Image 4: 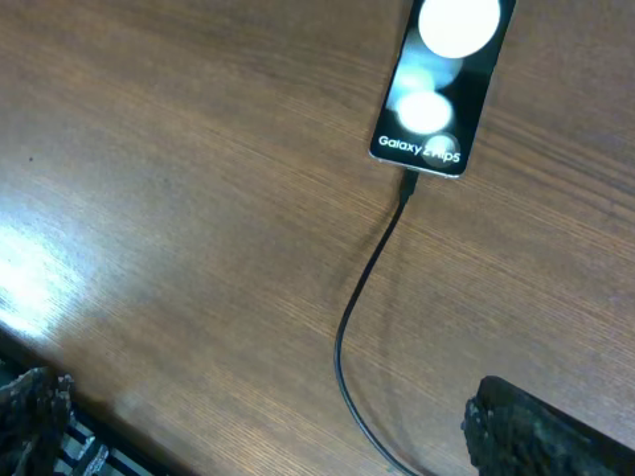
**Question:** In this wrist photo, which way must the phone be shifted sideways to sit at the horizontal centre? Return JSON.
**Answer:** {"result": "left"}

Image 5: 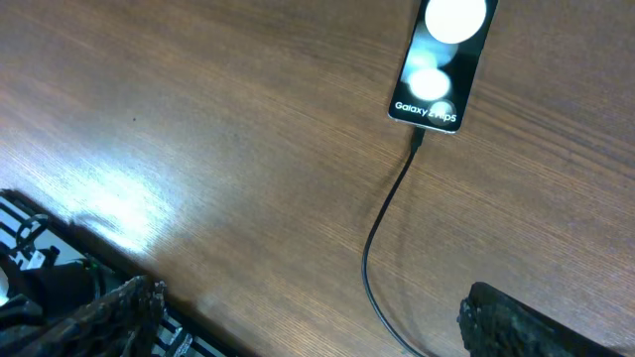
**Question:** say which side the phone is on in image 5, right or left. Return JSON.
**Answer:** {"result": "right"}

